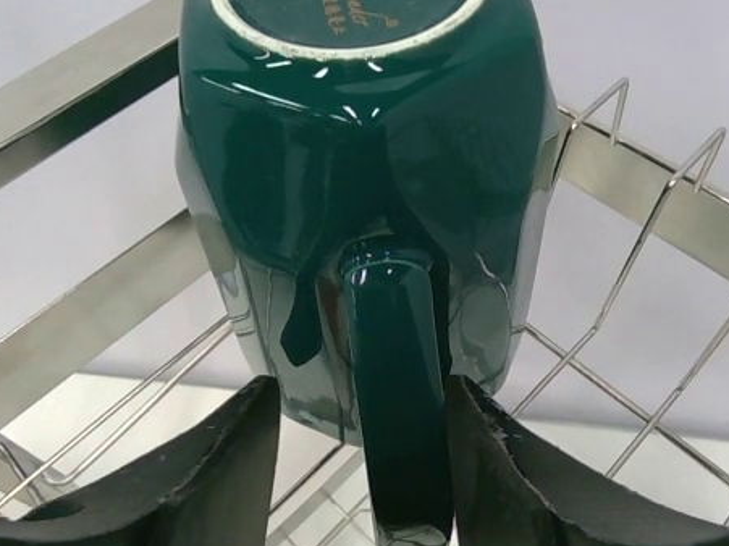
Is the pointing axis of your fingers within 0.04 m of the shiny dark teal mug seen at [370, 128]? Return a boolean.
false
